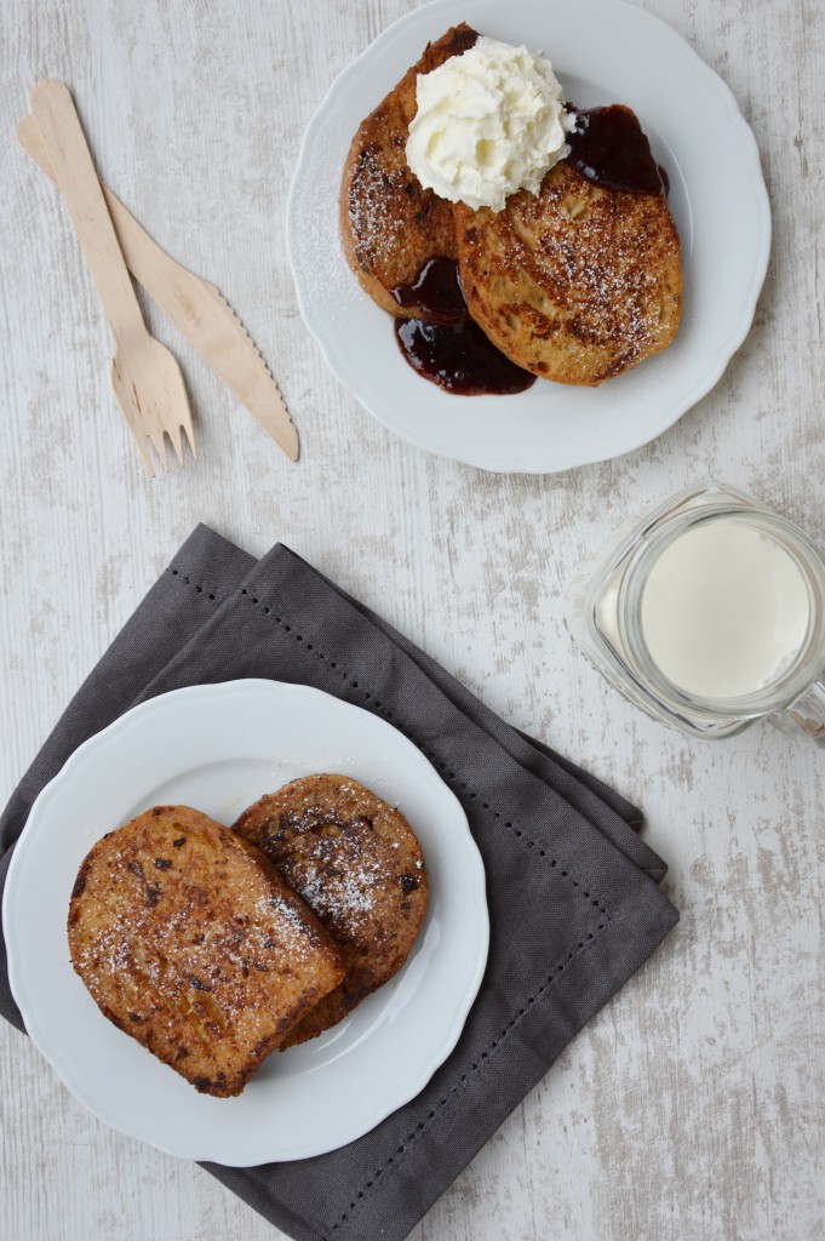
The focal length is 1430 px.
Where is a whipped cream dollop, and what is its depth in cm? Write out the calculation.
Location: (487, 124)
Edges: (429, 189), (546, 59)
Apparent span = sqrt((546 - 429)^2 + (189 - 59)^2) = 175 px
Physical span ≈ 6.2 cm
Depth = focal length * physical span / apparent span = 1430 * 6.2 / 175 = 50.7 cm
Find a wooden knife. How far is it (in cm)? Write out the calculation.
Location: (192, 310)
Edges: (24, 116), (296, 459)
Apparent span = sqrt((296 - 24)^2 + (459 - 116)^2) = 438 px
Physical span ≈ 17.0 cm
Depth = focal length * physical span / apparent span = 1430 * 17.0 / 438 = 55.5 cm
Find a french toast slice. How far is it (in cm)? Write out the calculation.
Location: (396, 192)
Edges: (381, 308), (451, 28)
Apparent span = sqrt((451 - 381)^2 + (308 - 28)^2) = 289 px
Physical span ≈ 10.6 cm
Depth = focal length * physical span / apparent span = 1430 * 10.6 / 289 = 52.4 cm
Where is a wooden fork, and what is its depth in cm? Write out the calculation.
Location: (109, 273)
Edges: (46, 80), (181, 459)
Apparent span = sqrt((181 - 46)^2 + (459 - 80)^2) = 402 px
Physical span ≈ 15.6 cm
Depth = focal length * physical span / apparent span = 1430 * 15.6 / 402 = 55.5 cm
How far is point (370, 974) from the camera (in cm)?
52.8
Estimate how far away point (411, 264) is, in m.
0.534
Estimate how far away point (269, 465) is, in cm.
56.2
